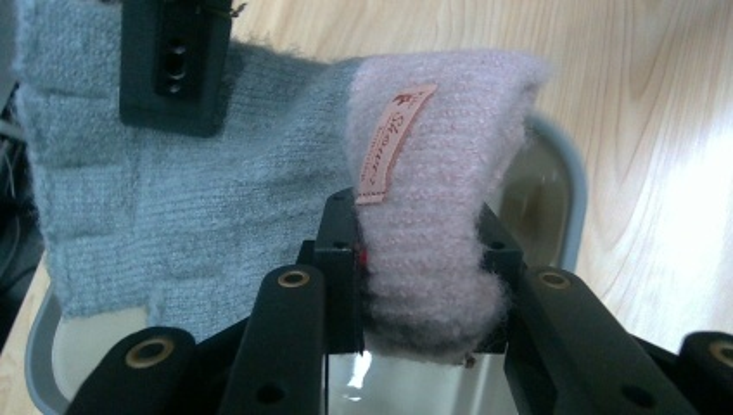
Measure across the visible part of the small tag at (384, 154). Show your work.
Real span ≈ 3.1 cm
Opposite edges: (361, 204), (416, 86)
Apparent span = √((416 − 361)² + (204 − 86)²) = 130 px
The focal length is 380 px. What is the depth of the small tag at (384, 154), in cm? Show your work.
Depth = focal length × real span ÷ apparent span = 380 × 3.1 ÷ 130 = 9.1 cm
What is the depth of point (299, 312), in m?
0.060
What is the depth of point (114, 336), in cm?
25.0
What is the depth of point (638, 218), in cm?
19.7
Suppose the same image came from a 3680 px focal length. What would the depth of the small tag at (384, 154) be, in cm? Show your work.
Depth = focal length × real span ÷ apparent span = 3680 × 3.1 ÷ 130 = 87.8 cm
